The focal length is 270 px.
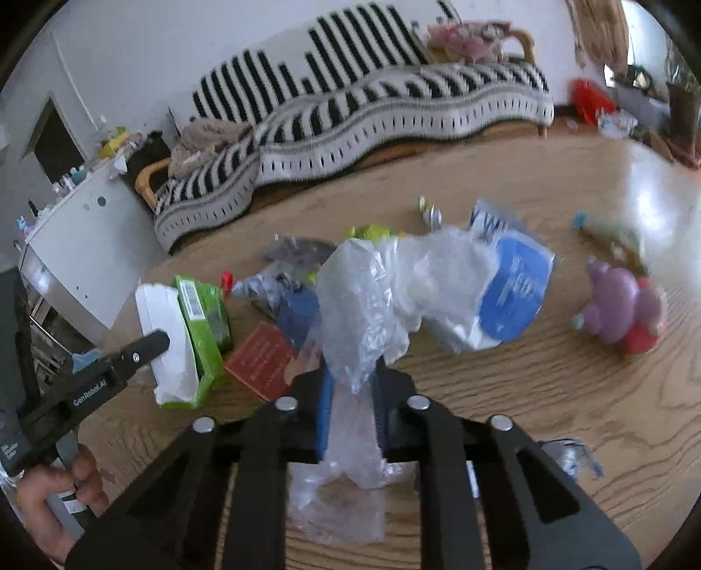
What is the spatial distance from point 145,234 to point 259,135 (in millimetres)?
1041

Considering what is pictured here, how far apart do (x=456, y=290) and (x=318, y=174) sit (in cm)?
77.4

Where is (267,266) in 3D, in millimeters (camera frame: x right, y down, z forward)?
(-101, -25, 310)

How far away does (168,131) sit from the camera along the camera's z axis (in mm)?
1190

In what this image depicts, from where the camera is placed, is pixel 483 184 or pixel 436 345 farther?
pixel 483 184

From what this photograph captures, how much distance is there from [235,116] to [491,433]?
1475mm

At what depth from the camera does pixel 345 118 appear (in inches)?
27.70

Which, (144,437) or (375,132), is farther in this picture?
(375,132)

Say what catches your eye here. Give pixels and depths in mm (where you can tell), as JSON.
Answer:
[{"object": "purple toy", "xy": [618, 307]}, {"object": "crumpled clear plastic bag", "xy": [363, 307]}, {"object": "blue wipes pack", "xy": [512, 289], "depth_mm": 139}]

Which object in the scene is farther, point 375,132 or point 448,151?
point 375,132

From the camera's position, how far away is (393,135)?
0.73m

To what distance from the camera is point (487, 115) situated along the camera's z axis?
668 mm

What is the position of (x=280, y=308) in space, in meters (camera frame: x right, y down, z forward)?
(-0.052, 0.015, 0.191)

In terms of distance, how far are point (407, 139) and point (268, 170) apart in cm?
44.6

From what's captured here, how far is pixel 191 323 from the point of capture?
19.5 cm

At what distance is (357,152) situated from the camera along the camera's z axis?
0.76 metres

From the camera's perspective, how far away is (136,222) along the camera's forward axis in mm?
1188

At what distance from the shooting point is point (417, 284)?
0.396 ft
